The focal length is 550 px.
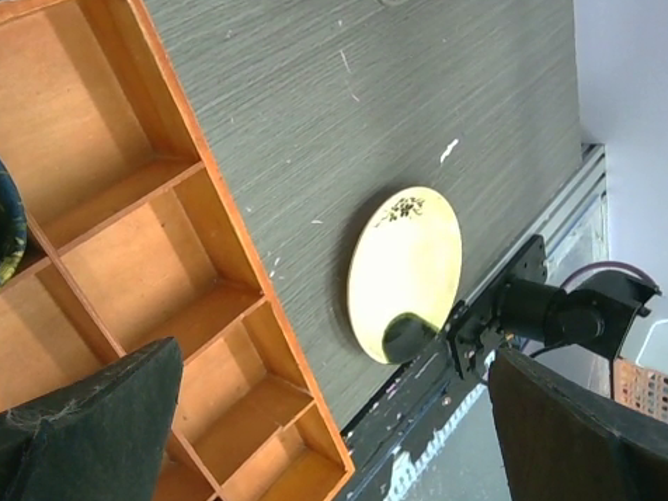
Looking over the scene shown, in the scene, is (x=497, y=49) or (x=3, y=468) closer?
(x=3, y=468)

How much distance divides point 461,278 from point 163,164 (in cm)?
35.3

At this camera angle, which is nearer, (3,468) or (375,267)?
(3,468)

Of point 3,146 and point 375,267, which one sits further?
point 375,267

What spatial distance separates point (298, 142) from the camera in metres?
0.38

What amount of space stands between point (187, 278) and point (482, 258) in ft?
1.15

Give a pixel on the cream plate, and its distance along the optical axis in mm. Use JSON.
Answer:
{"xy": [404, 271], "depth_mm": 477}

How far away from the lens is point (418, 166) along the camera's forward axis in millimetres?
475

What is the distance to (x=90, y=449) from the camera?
0.09 meters

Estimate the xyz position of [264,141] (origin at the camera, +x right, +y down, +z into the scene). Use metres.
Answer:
(-0.044, -0.069, 0.356)

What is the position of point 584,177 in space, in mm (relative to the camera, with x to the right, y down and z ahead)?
(337, -98, 738)

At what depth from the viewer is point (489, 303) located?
58.6cm

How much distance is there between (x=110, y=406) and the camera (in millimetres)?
102

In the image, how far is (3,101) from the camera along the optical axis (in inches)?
9.73

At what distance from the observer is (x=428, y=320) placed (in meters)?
0.51

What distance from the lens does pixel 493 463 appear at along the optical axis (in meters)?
0.68

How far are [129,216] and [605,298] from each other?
0.42 meters

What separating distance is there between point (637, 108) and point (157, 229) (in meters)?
0.66
